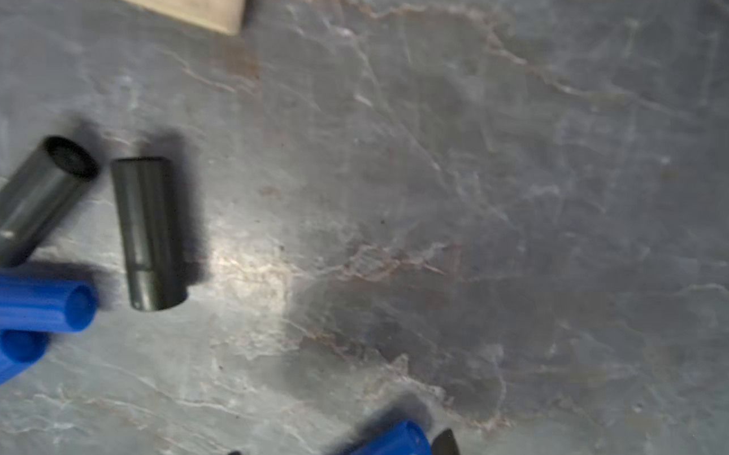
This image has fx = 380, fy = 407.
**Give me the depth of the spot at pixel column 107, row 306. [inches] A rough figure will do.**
4 in

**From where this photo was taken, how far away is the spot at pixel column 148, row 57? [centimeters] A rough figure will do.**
9 cm

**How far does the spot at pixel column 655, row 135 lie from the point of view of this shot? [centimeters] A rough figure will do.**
9 cm

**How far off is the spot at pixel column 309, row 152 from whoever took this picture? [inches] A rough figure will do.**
4 in

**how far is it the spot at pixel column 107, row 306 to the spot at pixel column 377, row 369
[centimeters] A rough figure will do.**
8 cm

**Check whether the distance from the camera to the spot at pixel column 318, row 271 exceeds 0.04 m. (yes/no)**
Yes

